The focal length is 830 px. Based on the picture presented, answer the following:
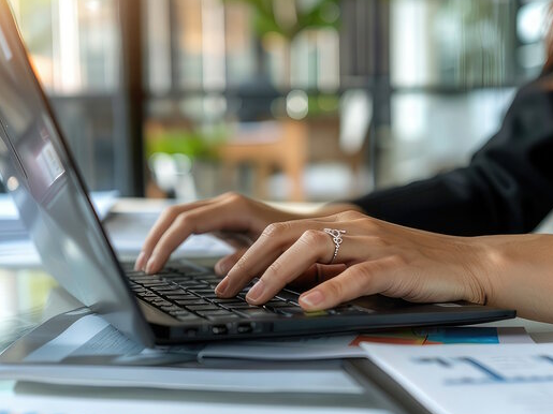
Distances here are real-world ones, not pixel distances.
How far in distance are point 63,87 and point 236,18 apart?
4.86 ft

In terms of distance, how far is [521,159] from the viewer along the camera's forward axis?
127 centimetres

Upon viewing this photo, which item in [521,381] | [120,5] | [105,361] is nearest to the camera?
[521,381]

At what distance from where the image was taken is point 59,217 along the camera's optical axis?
58cm

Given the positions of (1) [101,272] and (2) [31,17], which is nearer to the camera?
(1) [101,272]

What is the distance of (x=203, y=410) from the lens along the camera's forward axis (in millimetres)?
423

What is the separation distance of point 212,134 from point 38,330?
5.07 meters

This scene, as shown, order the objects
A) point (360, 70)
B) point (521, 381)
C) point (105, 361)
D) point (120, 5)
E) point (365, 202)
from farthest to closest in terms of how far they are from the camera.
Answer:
point (360, 70) > point (120, 5) > point (365, 202) > point (105, 361) > point (521, 381)

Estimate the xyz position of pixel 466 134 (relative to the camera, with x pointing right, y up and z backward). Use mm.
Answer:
(1169, 447, -5033)

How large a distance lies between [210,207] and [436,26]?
4760 mm

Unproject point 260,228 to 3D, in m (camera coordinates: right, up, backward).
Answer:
(-0.02, -0.03, -0.95)

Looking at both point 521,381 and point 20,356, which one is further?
point 20,356

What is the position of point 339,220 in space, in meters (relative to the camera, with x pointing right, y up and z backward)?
(0.05, -0.01, -0.71)

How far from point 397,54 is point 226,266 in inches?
197

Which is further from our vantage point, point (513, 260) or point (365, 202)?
point (365, 202)

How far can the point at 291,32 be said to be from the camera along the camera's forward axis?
16.9 feet

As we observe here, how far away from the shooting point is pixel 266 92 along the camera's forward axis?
442 cm

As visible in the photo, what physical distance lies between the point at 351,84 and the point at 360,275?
4.02m

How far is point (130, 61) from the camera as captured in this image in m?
4.34

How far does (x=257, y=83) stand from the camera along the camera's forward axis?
5.92 meters

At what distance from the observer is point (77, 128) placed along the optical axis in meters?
4.73

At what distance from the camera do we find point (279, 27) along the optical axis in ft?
16.8

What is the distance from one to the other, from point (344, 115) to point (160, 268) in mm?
4868
